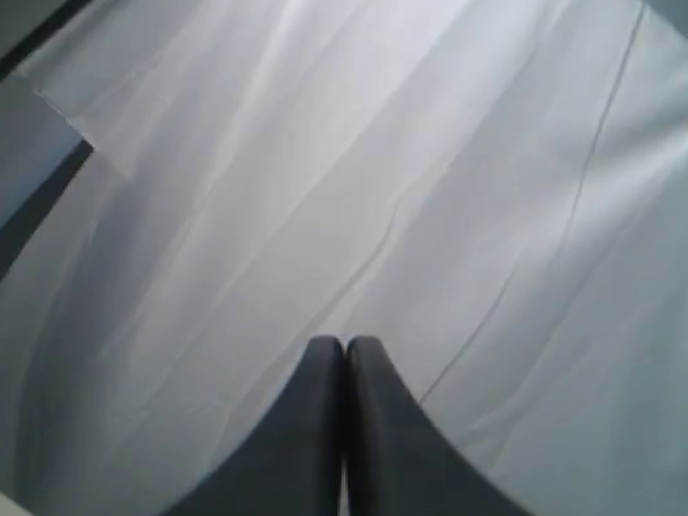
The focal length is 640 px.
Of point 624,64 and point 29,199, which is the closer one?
point 624,64

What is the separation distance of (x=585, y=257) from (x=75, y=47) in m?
0.723

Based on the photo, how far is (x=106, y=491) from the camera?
0.835 meters

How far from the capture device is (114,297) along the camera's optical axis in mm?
860

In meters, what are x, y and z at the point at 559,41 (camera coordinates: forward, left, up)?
(0.858, -0.291, 0.293)

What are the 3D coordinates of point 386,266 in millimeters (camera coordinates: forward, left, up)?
(833, -55, -11)

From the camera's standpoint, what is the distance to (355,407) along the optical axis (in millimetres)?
94

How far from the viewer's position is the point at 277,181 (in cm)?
84.1

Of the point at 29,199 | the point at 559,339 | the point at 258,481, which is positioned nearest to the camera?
the point at 258,481

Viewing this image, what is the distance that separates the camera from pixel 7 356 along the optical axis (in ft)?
2.950

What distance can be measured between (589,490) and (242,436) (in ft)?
1.443

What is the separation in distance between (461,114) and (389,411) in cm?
80.0

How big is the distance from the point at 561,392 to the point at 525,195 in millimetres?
254

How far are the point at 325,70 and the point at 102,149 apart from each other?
0.319 meters

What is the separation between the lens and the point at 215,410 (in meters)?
0.828

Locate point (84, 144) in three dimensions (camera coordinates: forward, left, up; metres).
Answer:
(0.922, 0.375, 0.163)

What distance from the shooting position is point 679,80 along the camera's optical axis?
0.863 metres

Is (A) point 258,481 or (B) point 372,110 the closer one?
(A) point 258,481

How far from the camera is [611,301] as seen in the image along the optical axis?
845 mm

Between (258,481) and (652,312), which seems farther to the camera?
(652,312)

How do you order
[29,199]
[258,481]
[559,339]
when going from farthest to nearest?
[29,199] > [559,339] > [258,481]

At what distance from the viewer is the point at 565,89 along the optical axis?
857mm
